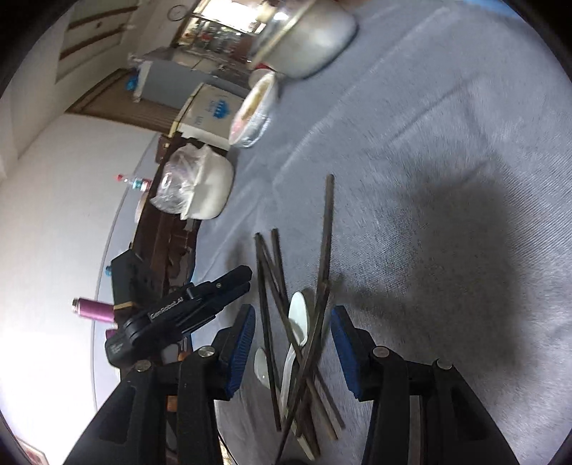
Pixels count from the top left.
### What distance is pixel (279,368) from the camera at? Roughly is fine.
about 198 mm

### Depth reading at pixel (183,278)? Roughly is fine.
about 587 mm

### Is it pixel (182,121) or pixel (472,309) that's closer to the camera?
pixel (472,309)

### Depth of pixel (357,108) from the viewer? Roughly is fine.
about 180 mm

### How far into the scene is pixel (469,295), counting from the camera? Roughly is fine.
about 85 mm

